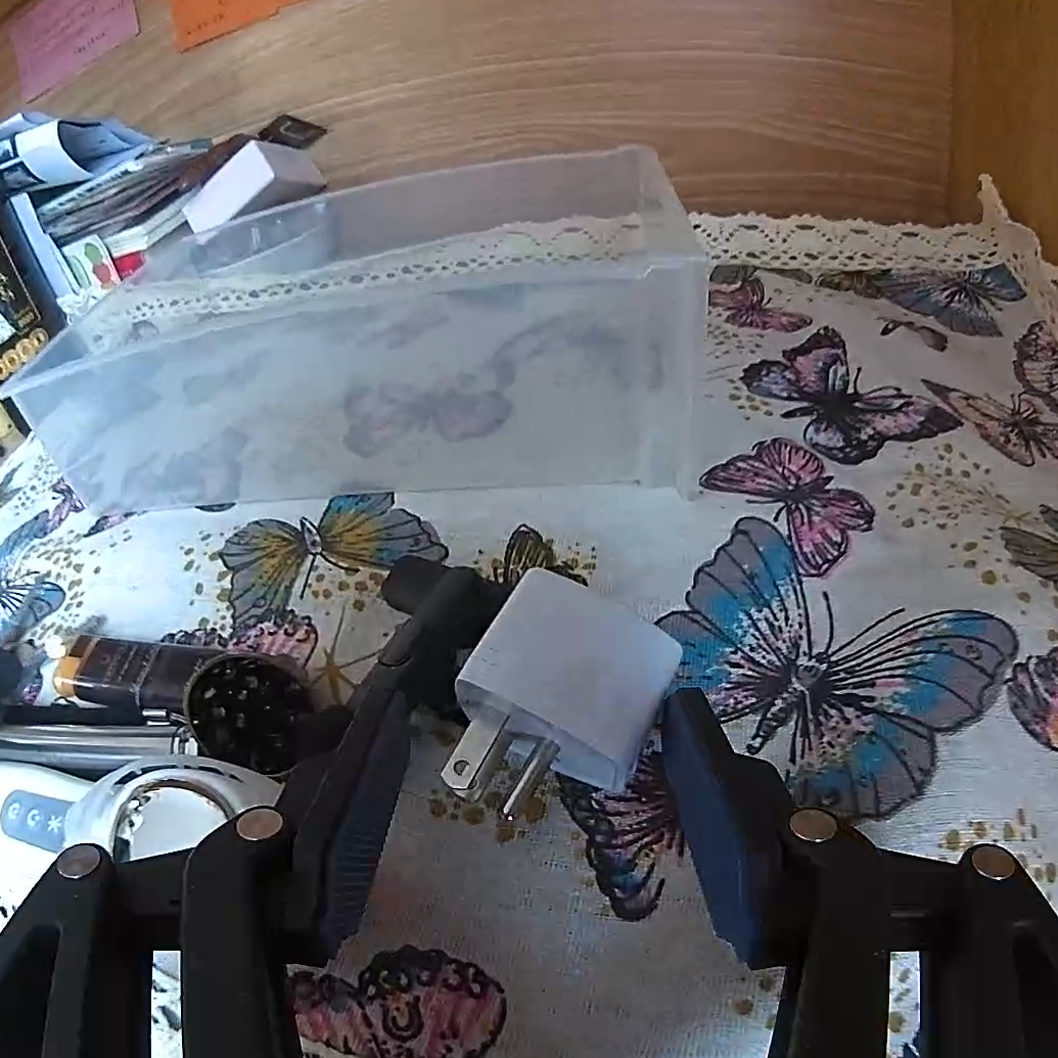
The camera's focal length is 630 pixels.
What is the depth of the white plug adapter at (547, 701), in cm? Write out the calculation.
Physical span ≈ 3.7 cm
Edge pixels: (464, 663), (643, 745)
Span in the image = √((643 − 464)² + (745 − 663)²) = 197 px
Depth = focal length × physical span / span in the image = 630 × 3.7 / 197 = 11.8 cm
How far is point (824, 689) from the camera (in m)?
0.13
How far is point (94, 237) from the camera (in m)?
0.30
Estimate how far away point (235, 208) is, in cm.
32.2
